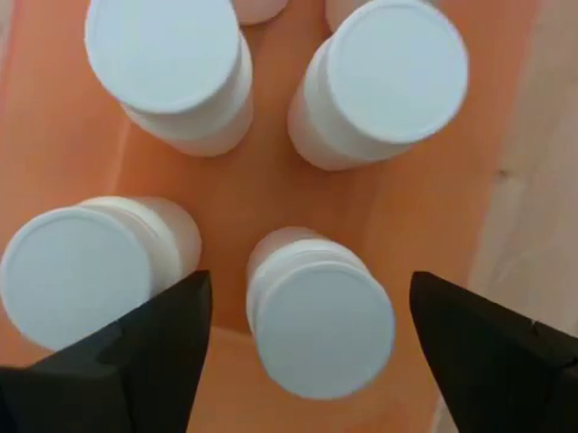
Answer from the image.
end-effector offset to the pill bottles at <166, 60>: 3.6 centimeters left / 5.9 centimeters up / 0.2 centimeters forward
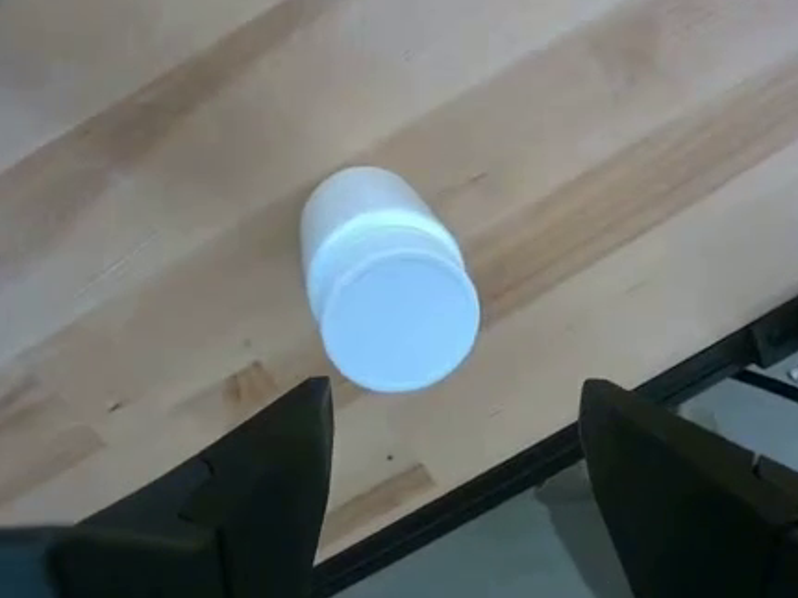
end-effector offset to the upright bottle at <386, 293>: 1.4 centimeters left / 1.2 centimeters up / 2.7 centimeters forward
